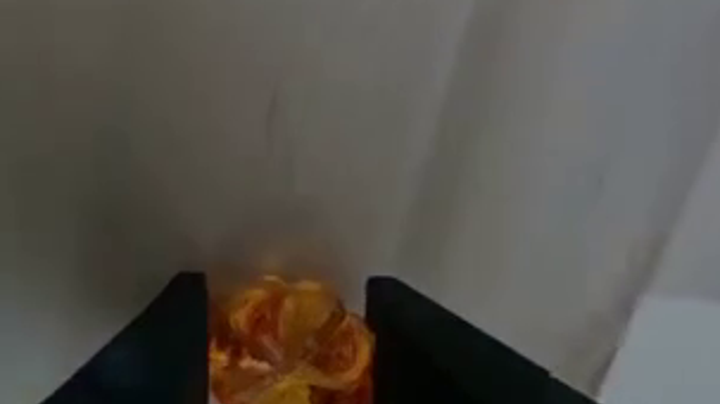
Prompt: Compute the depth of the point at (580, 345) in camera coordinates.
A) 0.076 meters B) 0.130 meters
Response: B

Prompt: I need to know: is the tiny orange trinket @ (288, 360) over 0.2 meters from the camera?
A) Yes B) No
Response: B

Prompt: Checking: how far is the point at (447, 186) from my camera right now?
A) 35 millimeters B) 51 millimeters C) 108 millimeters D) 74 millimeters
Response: C

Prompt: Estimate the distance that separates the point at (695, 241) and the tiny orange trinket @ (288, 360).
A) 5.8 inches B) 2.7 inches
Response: B

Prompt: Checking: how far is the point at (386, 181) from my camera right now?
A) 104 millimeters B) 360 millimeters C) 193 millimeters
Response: A

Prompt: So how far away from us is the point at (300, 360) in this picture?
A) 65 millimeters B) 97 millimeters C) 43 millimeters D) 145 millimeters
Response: B

